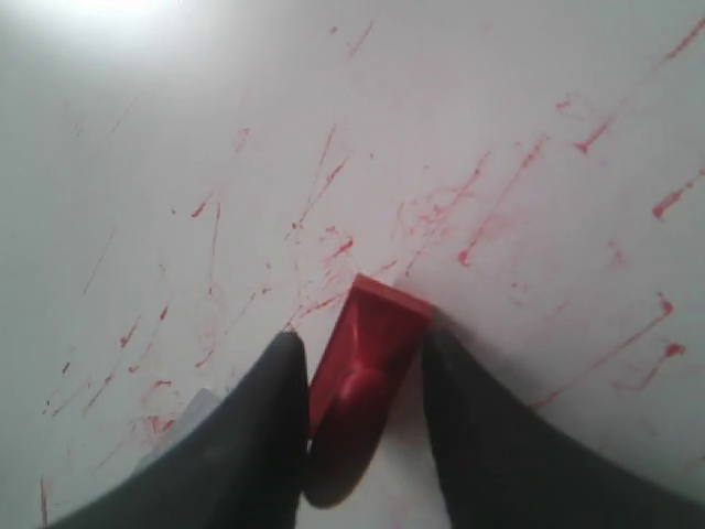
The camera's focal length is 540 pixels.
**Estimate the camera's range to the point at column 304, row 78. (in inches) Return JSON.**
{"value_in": 6.6}

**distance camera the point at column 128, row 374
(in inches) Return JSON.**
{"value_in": 8.2}

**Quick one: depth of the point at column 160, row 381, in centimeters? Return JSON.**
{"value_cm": 19.7}

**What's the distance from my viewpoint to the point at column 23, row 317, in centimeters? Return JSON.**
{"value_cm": 25.5}

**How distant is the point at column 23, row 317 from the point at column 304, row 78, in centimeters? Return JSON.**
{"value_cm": 18.4}

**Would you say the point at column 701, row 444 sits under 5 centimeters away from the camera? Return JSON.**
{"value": false}

